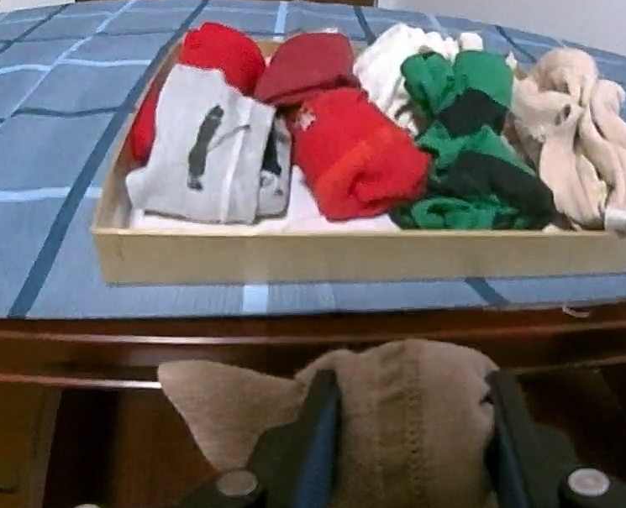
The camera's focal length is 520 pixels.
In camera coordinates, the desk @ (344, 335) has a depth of 0.212 m.
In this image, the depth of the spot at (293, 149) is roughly 0.274 m.
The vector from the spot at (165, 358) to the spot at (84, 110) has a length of 0.230 m.
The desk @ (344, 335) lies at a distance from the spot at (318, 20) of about 0.465 m.
